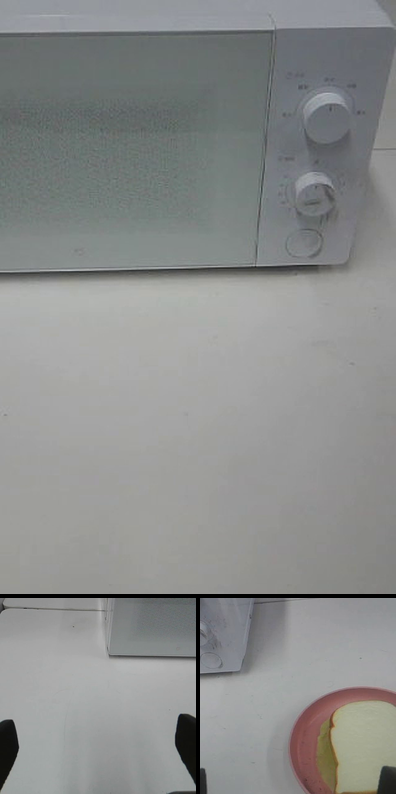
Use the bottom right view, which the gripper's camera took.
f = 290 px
The gripper must shift which way to line up with the round pink plate at (300, 742), left or right? right
Operator question: is the sandwich at (369, 742) to the gripper's left in this view? (yes/no) no
Along the gripper's forward direction, how far do the fingertips have left to the sandwich at (369, 742), in centimeters? roughly 23.7 cm
